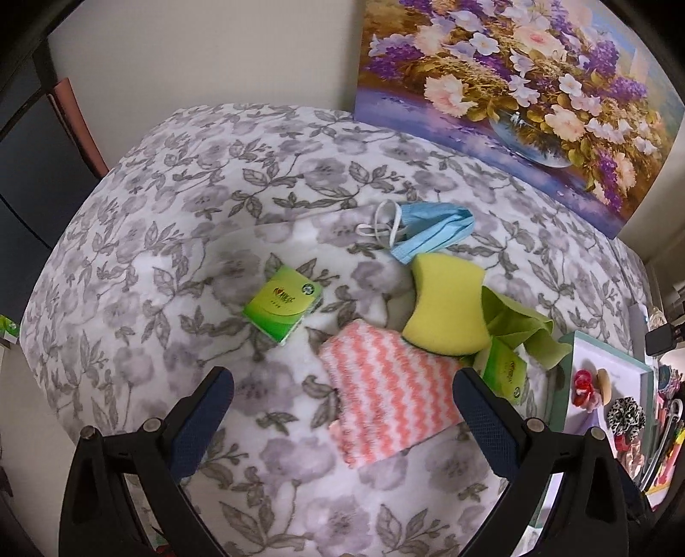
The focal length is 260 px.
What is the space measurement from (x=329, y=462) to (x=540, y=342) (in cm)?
21.3

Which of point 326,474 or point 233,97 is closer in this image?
point 326,474

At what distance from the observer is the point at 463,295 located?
0.718ft

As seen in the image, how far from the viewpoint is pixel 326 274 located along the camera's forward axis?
0.268 meters

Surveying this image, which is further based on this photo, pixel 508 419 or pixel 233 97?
pixel 233 97

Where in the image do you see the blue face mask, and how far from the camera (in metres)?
(433, 233), 0.236 metres

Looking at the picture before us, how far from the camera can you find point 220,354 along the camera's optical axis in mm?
230

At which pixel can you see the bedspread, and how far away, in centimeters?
(213, 193), 31.9 centimeters

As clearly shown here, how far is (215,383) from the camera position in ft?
0.297

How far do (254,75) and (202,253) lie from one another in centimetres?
43.1

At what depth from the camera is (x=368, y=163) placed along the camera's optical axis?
0.342 m

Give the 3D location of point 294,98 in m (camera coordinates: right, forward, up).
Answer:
(-0.096, 0.423, 0.401)

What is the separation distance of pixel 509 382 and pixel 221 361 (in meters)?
0.270

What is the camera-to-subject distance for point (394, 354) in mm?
214

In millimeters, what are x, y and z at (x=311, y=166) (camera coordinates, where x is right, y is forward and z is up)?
(-42, 339, 181)

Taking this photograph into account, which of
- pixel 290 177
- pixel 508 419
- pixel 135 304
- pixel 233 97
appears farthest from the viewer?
pixel 233 97

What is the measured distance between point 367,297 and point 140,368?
0.853ft

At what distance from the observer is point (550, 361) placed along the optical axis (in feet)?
0.603

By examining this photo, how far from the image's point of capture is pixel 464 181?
0.337 metres
